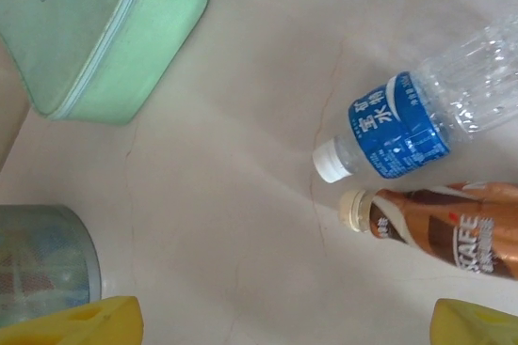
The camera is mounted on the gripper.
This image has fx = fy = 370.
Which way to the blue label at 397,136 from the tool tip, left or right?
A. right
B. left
A

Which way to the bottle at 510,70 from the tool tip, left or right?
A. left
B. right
B

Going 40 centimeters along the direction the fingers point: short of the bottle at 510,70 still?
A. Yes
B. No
B

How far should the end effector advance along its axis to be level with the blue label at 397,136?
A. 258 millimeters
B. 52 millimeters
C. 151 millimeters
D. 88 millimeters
C

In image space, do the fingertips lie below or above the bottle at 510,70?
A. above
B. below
B

